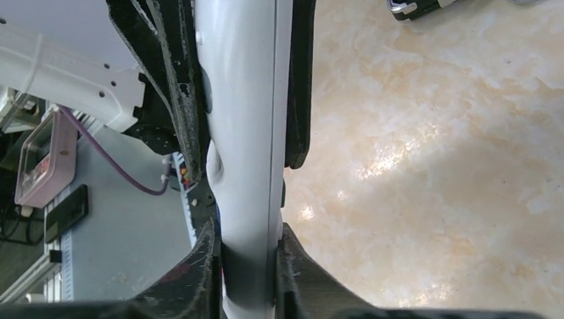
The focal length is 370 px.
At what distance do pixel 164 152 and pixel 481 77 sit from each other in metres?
0.374

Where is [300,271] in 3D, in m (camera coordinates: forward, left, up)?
(0.093, -0.005, -0.029)

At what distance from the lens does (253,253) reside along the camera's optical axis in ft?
0.367

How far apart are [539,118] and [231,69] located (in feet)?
1.097

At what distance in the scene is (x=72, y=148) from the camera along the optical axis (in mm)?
831

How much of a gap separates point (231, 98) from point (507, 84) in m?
0.344

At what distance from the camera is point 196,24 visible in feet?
0.291

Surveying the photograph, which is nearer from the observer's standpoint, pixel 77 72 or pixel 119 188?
pixel 77 72

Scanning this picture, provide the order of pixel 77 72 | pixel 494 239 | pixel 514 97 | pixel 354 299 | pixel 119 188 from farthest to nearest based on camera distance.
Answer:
pixel 119 188, pixel 77 72, pixel 514 97, pixel 494 239, pixel 354 299

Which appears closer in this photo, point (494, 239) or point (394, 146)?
point (494, 239)

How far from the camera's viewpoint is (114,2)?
5.05 inches

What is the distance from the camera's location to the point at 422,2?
1.280 feet

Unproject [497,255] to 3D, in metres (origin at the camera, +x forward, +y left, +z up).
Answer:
(0.311, -0.181, -0.081)

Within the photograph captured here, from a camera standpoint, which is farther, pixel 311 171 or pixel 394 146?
pixel 311 171

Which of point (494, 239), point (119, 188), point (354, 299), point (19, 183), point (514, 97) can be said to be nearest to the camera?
point (354, 299)

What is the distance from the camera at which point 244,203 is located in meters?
0.102

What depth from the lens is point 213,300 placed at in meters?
0.072

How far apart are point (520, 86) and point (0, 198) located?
10.974 ft

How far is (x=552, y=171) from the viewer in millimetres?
307

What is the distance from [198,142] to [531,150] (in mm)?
323

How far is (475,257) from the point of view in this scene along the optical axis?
32.0cm

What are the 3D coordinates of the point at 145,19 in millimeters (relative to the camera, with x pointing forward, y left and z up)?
(125, 47, 48)

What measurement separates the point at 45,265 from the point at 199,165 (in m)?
0.832
